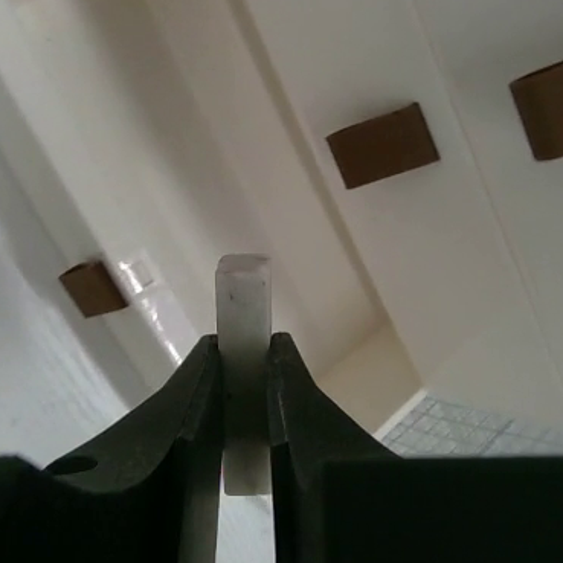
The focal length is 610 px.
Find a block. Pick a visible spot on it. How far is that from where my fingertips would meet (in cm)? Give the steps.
Where the fingertips would meet: at (248, 346), depth ≈ 14.9 cm
Block: at (243, 298), depth ≈ 13.9 cm
Forward = object depth - fingertip depth = 13.9 - 14.9 = -1.0 cm
Right of the fingertips ≈ -0.1 cm
Down from the fingertips ≈ -1.2 cm
Distance = √(forward² + right² + down²) = √((-1.0)² + (-0.1)² + (-1.2)²) = 1.6 cm
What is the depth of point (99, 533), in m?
0.05
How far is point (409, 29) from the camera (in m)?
0.18
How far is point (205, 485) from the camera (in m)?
0.10
